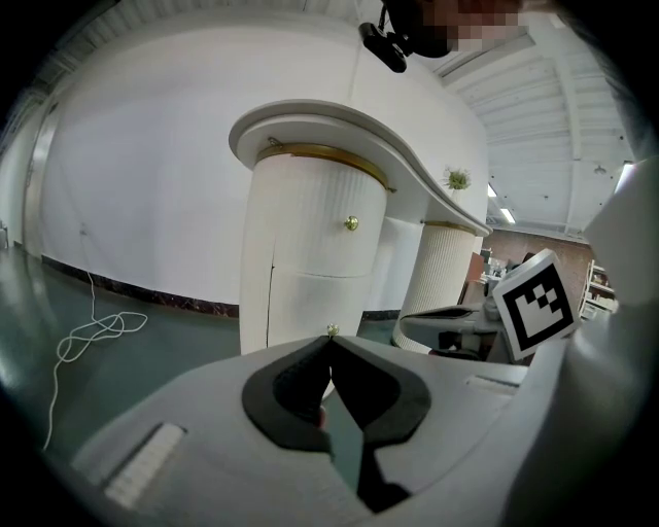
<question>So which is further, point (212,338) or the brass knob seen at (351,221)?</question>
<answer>point (212,338)</answer>
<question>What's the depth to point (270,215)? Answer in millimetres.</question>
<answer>~288 mm</answer>
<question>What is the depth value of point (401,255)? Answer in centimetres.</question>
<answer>~104 cm</answer>
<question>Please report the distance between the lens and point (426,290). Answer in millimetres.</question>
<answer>~695 mm</answer>
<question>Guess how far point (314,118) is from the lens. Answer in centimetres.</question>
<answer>~19 cm</answer>
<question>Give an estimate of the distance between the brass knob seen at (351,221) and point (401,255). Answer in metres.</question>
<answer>~0.89 m</answer>
